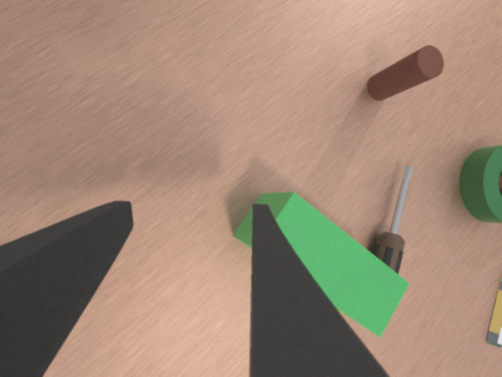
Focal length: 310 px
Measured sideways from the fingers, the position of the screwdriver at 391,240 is 0.117 metres right.
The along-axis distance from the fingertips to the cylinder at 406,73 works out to 0.081 metres.
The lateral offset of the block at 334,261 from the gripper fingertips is 0.067 metres right.
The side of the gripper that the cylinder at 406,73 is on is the right.
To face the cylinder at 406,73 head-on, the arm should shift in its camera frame up.
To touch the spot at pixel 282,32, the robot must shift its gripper 0.045 metres right, 0.085 metres up and 0.107 metres forward.
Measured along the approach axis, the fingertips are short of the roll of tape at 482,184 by 0.097 metres.
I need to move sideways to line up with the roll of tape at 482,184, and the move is 0.193 metres right.
